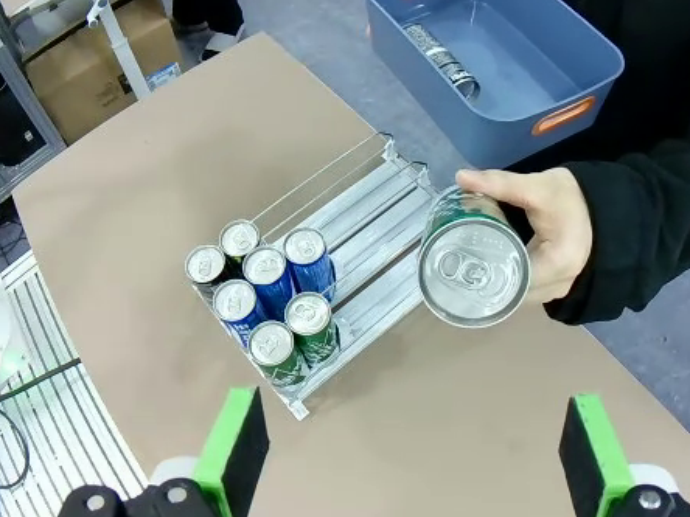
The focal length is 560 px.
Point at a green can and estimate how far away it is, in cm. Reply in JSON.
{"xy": [275, 353], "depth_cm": 59.1}
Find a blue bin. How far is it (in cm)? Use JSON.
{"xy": [546, 69], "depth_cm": 64.6}
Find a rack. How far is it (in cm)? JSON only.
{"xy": [369, 201], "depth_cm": 85.2}
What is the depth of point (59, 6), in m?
1.891
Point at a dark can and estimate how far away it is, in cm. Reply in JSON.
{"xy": [314, 270], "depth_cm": 66.4}
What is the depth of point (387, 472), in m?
0.662
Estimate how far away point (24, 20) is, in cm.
187.3
